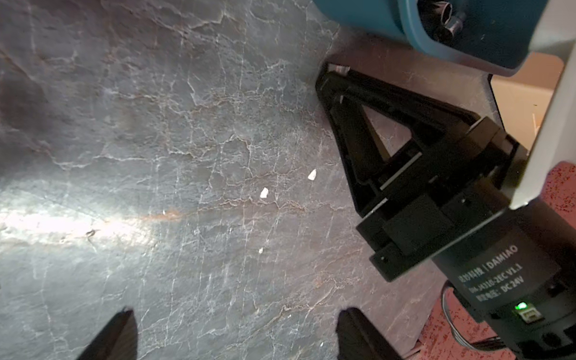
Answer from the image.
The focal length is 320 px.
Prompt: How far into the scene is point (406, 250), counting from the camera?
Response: 0.162 m.

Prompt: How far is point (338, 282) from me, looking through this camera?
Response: 0.354 m.

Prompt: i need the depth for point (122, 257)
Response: 0.150 m.

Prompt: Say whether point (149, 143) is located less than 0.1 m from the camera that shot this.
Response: No.

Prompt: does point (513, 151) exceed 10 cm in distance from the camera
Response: Yes.

